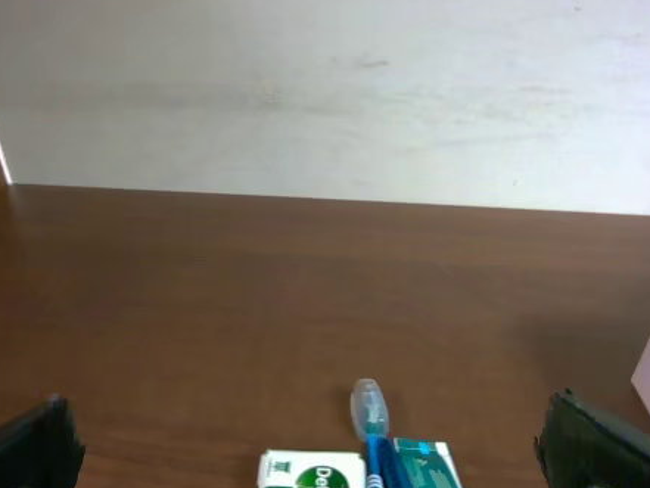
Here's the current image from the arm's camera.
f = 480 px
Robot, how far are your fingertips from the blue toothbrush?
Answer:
0.209m
